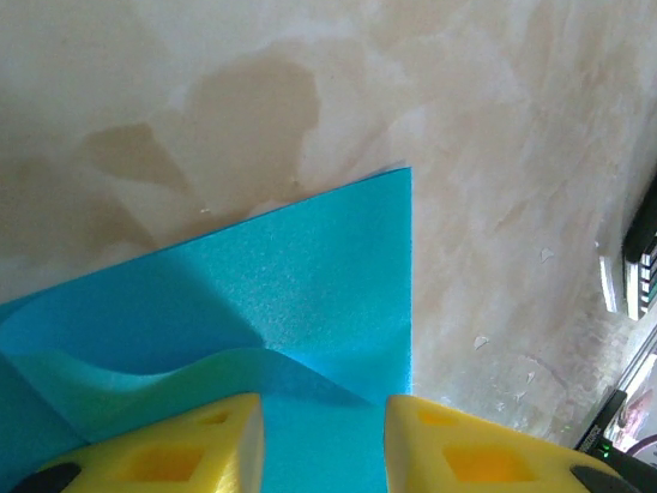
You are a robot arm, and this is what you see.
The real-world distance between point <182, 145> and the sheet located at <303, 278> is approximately 3.5 cm.
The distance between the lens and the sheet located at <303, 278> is 9.1 cm.
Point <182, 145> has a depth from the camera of 6.7 cm.
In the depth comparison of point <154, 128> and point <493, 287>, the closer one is point <154, 128>.
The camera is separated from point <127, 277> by 6.6 cm.
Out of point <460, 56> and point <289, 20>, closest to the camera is point <289, 20>.
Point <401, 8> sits 9.0 cm from the camera.
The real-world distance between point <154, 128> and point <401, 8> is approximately 5.5 cm.
